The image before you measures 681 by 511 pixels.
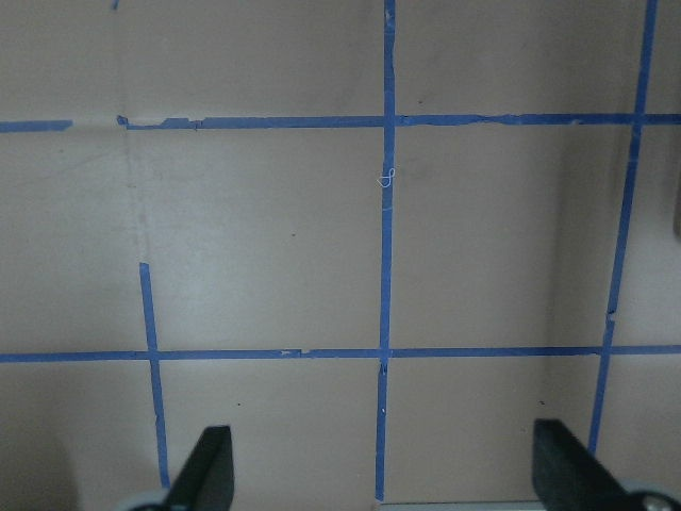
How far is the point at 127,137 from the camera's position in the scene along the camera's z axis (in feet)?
1.540

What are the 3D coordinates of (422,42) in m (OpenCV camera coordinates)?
(0.073, -0.195, 0.451)

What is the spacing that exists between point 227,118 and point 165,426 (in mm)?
339

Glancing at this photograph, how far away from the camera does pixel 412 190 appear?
48.4 centimetres

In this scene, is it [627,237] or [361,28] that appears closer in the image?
[361,28]

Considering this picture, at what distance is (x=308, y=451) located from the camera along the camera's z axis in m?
0.555

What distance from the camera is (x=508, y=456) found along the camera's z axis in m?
0.559

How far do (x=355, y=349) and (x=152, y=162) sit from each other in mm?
277

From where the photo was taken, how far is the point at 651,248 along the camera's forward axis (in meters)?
0.500

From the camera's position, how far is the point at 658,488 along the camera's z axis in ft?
1.875

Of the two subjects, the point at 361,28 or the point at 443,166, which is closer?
the point at 361,28

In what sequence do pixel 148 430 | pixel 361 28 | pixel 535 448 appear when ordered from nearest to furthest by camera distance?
1. pixel 535 448
2. pixel 361 28
3. pixel 148 430

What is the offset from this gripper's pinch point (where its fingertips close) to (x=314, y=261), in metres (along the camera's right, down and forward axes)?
(-0.040, -0.052, 0.341)

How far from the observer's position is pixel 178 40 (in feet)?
1.473

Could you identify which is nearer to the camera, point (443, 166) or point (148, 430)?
point (443, 166)

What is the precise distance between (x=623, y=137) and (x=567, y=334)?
0.673 feet

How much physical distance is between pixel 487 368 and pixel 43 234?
47.8 cm

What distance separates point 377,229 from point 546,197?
169mm

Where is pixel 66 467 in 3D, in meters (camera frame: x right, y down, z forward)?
(-0.313, 0.241, 0.558)

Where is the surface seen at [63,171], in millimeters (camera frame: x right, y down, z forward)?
(-269, -81, 476)

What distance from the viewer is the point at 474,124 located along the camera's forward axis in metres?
0.469

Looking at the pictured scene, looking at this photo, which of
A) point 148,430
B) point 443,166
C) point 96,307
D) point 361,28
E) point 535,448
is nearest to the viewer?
point 535,448

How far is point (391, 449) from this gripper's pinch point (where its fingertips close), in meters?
0.429

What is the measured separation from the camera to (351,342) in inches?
20.59

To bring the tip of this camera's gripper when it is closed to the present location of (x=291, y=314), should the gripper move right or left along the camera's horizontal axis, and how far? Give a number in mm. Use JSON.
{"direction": "left", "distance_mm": 66}

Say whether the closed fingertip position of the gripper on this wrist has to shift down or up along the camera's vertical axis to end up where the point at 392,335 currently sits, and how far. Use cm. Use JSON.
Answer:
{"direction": "down", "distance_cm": 2.7}

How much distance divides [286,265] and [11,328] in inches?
11.73
